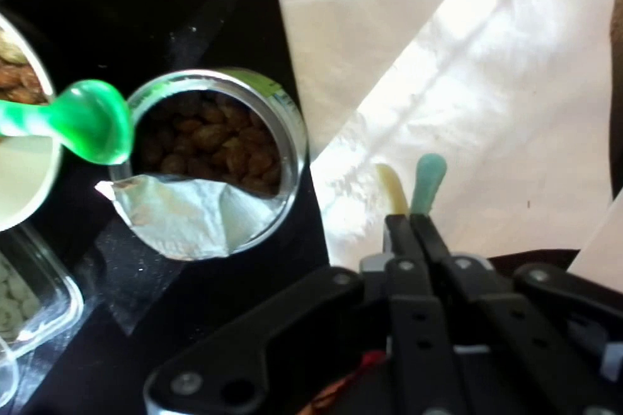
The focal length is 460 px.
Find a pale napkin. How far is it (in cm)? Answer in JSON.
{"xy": [489, 97], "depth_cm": 25.6}
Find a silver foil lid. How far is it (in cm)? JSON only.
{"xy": [194, 217], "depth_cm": 20.1}
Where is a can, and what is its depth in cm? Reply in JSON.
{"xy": [242, 83], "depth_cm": 19.9}
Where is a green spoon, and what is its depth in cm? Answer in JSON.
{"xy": [85, 119], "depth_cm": 18.4}
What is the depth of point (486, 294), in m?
0.108
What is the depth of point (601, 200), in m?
0.271
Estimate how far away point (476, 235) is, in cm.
28.2
